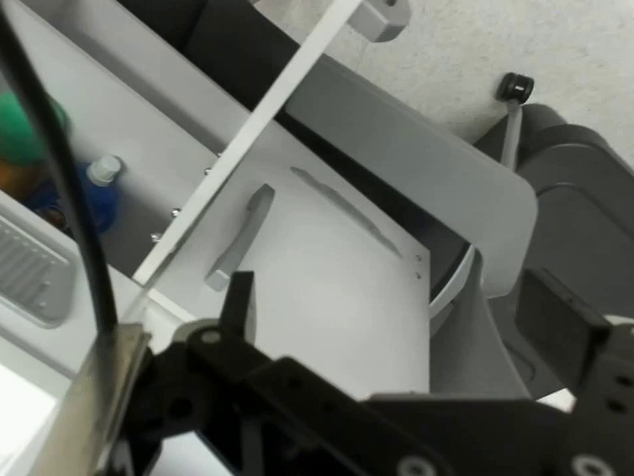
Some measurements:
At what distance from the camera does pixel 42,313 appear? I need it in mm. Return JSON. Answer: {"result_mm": 249}
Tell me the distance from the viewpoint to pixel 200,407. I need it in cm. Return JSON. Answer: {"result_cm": 10.2}
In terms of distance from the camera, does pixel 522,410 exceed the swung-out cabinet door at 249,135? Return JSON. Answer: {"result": false}
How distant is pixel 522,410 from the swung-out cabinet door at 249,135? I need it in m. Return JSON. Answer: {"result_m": 0.197}
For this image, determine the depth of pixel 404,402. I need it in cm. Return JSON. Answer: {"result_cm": 9.4}
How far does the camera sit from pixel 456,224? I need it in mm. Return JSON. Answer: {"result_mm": 379}
